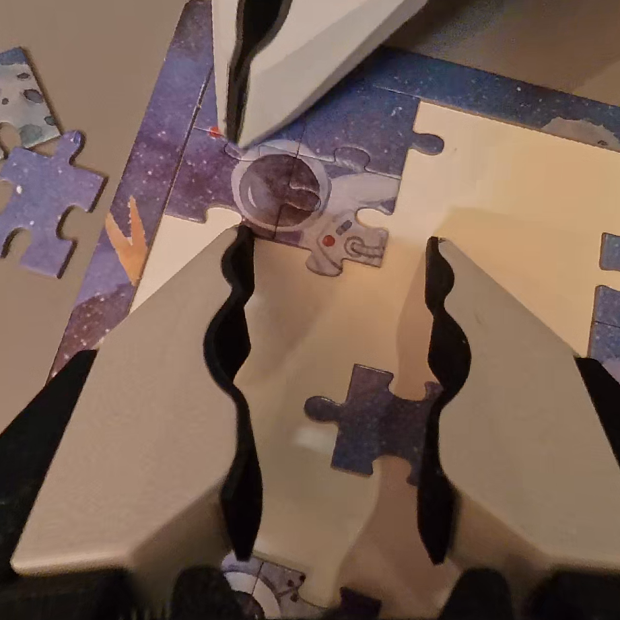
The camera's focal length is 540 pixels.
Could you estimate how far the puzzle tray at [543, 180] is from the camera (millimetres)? 158 mm
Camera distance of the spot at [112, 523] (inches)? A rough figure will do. 3 in
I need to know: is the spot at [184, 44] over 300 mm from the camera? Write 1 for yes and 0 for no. 0
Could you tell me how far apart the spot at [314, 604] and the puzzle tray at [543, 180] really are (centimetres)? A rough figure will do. 13 cm
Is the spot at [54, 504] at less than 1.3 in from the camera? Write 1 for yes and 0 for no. 0
